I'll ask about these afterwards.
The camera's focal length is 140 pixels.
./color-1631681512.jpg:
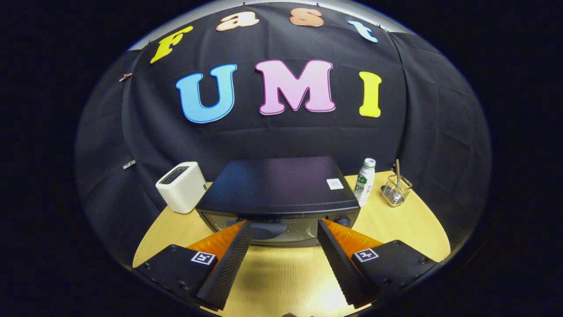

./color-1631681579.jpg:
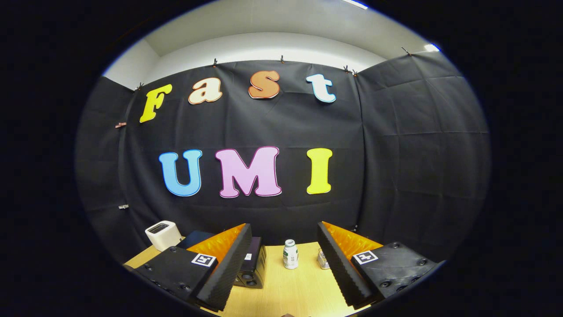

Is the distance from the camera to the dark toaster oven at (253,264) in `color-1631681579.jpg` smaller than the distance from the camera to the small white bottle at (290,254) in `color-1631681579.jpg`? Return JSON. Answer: {"result": true}
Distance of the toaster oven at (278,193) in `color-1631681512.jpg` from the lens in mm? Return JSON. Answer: {"result_mm": 262}
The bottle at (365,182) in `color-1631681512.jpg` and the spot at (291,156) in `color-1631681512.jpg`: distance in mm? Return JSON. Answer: {"result_mm": 450}
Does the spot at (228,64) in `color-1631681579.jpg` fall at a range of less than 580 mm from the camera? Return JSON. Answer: {"result": false}
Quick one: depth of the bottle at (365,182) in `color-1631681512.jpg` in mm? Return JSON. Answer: {"result_mm": 379}
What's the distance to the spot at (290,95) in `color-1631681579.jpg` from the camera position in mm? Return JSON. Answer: {"result_mm": 862}
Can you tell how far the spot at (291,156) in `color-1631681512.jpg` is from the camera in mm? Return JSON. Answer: {"result_mm": 766}
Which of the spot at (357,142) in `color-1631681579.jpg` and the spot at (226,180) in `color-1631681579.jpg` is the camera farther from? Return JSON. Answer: {"result": "spot at (357,142) in `color-1631681579.jpg`"}
